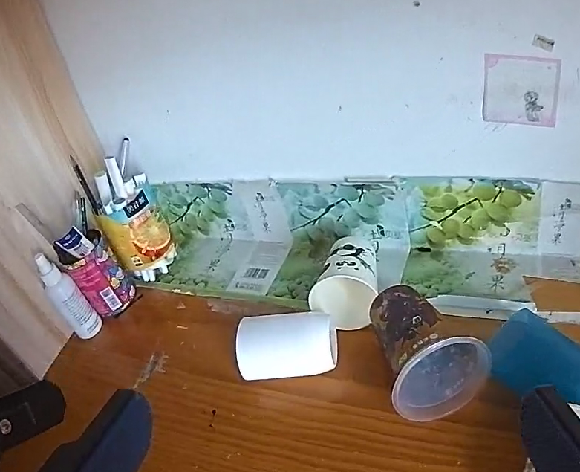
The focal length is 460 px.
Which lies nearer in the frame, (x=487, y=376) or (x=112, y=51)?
(x=487, y=376)

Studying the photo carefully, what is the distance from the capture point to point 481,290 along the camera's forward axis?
45.9 centimetres

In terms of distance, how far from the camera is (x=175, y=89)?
1.692 ft

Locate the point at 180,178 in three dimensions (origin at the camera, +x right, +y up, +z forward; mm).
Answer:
(-150, 78, 610)

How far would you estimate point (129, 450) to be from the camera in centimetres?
9.6

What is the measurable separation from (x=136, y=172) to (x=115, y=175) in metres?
0.092

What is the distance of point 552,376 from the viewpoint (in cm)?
31.3

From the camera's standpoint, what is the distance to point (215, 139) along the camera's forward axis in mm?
543

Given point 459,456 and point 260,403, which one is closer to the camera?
point 459,456

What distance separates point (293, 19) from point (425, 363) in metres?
0.339

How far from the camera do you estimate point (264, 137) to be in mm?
517

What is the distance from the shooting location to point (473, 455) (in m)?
0.326

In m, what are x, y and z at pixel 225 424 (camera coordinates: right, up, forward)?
(-0.066, -0.182, 0.420)

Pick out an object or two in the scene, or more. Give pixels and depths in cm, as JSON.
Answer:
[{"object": "printed cup", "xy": [347, 284], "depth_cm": 44.3}, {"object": "plain white paper cup", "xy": [287, 346], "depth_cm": 41.6}]

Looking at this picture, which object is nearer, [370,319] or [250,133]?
[370,319]

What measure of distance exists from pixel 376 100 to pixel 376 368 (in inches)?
10.35

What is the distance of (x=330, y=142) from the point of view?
1.606ft

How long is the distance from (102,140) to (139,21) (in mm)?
207
